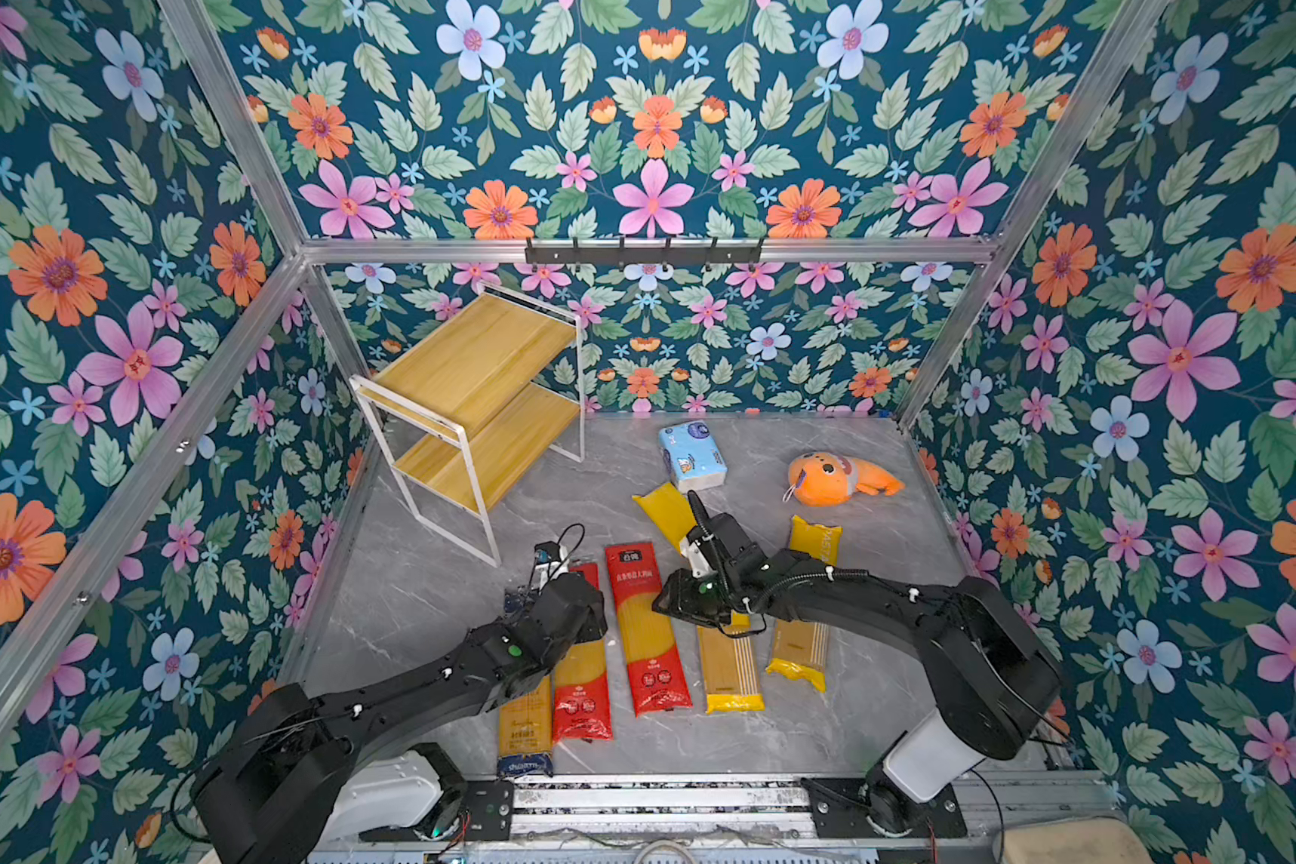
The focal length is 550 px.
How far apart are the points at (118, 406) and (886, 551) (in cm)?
116.2
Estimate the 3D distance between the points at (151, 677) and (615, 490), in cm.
75.0
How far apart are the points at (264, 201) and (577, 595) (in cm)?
79.5
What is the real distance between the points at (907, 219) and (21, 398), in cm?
118.3
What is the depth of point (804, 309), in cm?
106.4
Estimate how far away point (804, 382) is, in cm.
120.1
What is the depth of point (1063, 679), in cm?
48.0
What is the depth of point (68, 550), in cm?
57.4
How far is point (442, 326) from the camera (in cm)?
89.7
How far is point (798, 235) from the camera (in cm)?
94.7
